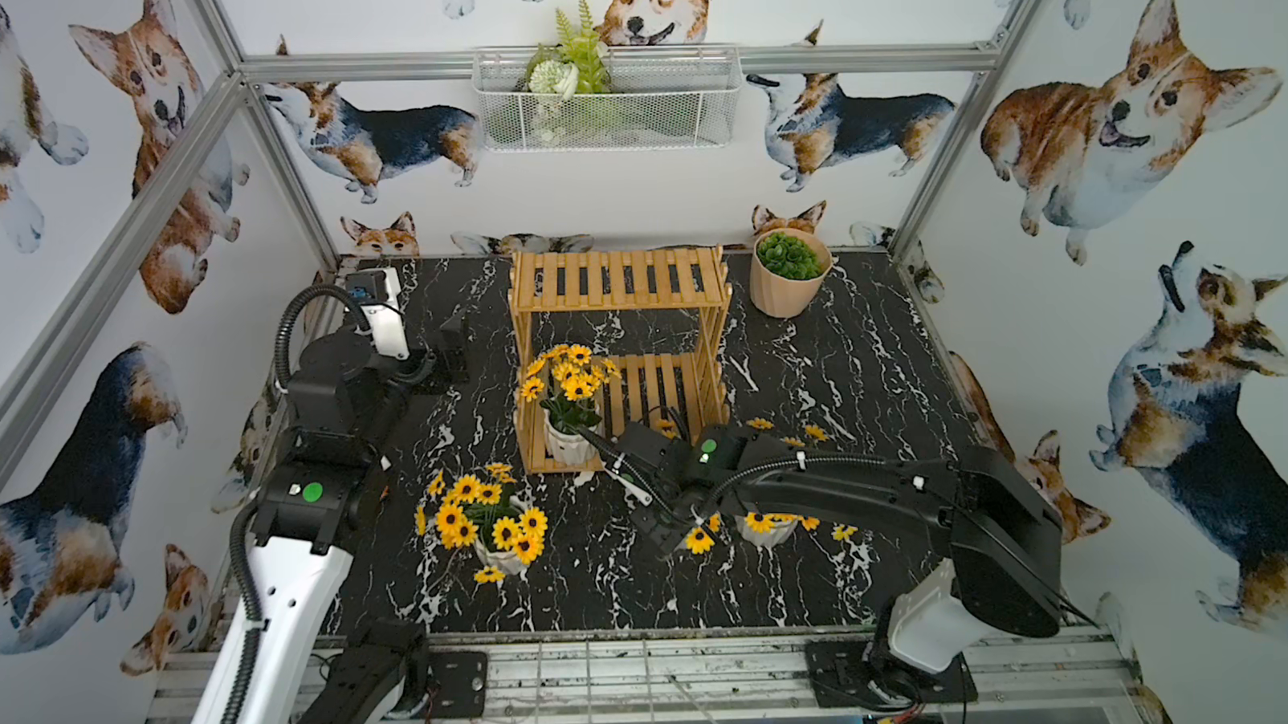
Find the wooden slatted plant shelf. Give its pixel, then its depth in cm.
(697, 280), 82.1 cm
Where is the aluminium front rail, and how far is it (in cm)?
(522, 681), 76.3 cm
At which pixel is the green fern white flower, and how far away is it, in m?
(575, 65), 0.833 m
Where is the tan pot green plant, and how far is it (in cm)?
(788, 266), 106.4 cm
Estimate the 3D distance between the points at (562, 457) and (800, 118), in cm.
71.3
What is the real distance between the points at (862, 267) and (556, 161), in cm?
65.8
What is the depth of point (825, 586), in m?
0.834
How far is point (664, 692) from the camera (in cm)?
75.3
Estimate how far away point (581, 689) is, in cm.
75.7
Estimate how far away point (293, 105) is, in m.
1.010
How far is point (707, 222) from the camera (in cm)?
122.8
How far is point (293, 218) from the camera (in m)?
1.141
